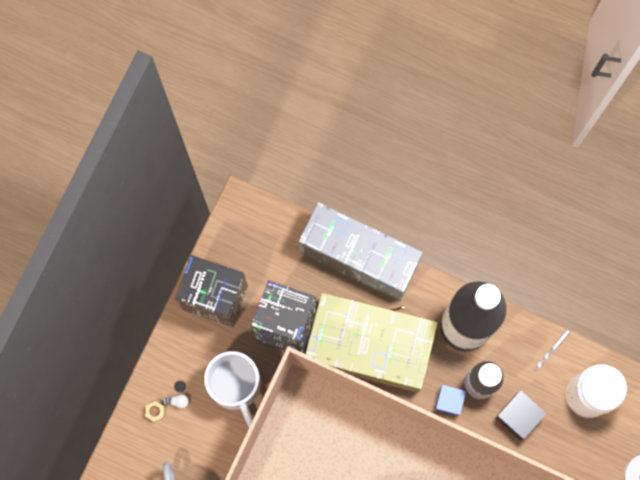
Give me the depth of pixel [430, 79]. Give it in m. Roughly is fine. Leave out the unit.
3.1
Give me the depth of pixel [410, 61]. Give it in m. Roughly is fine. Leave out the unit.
3.1
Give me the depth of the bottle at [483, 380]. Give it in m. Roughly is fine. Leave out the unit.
2.0
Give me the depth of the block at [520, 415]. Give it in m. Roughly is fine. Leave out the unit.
2.1
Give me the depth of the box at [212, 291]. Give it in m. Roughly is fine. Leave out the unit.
2.0
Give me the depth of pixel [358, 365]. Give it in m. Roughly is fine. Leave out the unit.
2.1
